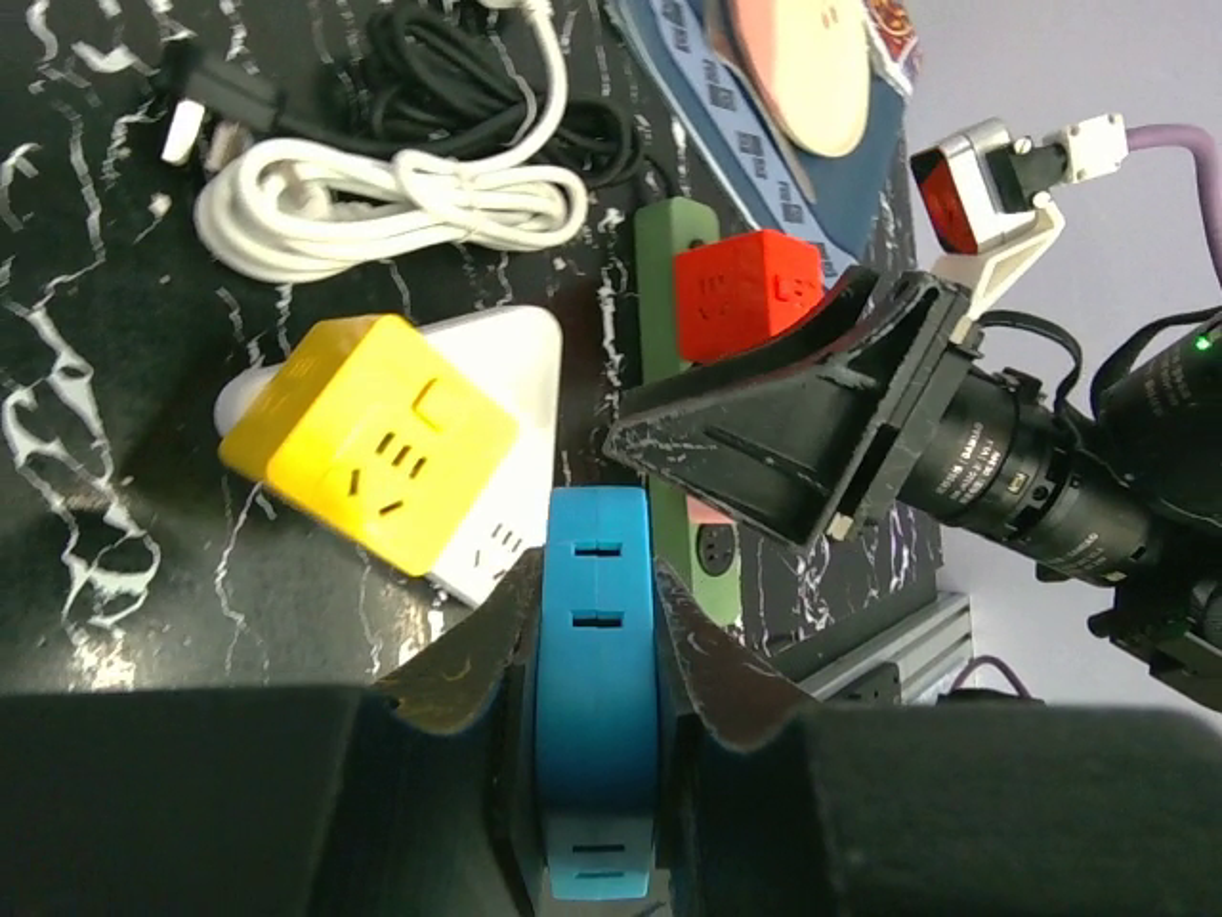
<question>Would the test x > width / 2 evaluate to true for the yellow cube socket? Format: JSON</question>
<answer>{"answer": "no"}</answer>
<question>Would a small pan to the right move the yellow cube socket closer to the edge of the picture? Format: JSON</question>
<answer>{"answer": "yes"}</answer>
